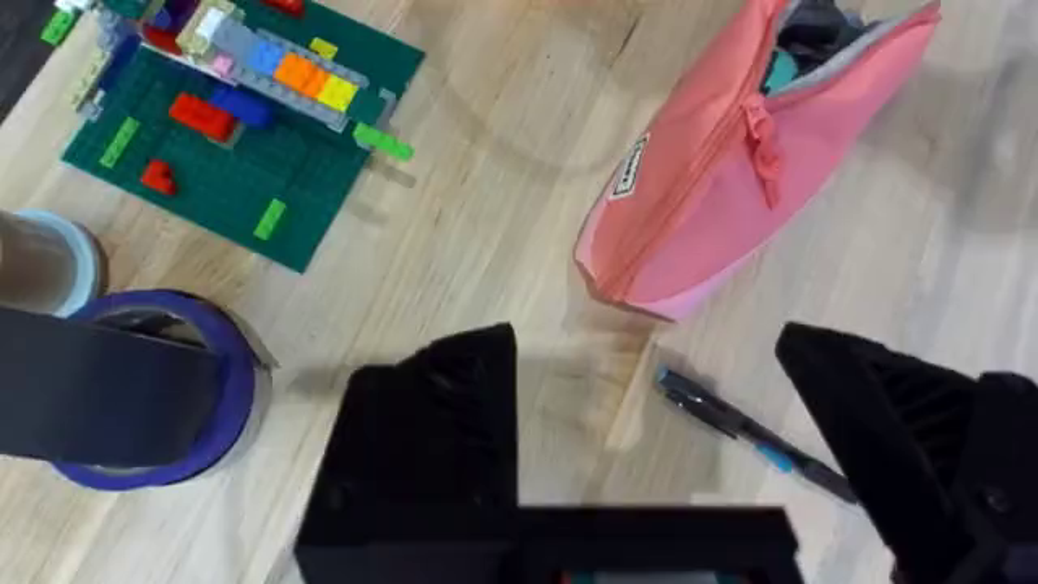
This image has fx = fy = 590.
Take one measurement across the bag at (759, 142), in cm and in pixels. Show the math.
True span ≈ 9.9 cm
Opposite edges: (680, 80), (819, 190)
Span in the image = √((819 − 680)² + (190 − 80)²) = 177 px
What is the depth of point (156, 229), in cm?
34.8
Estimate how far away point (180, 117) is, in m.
0.337
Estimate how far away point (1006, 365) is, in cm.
36.1
